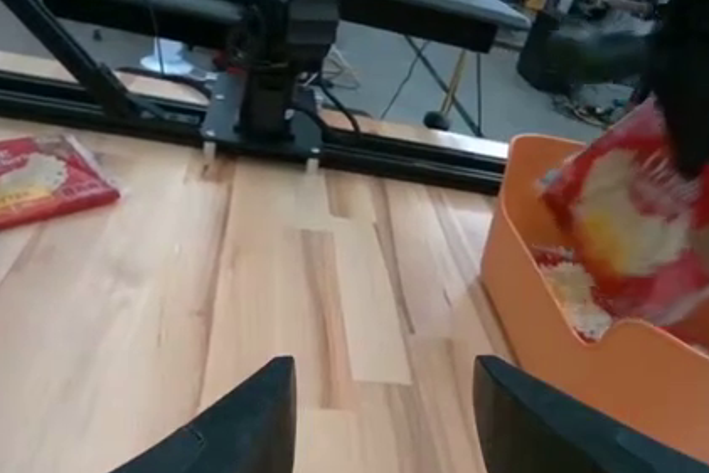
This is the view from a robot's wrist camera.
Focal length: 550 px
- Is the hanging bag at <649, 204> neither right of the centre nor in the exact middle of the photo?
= no
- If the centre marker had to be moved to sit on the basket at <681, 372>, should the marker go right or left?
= right
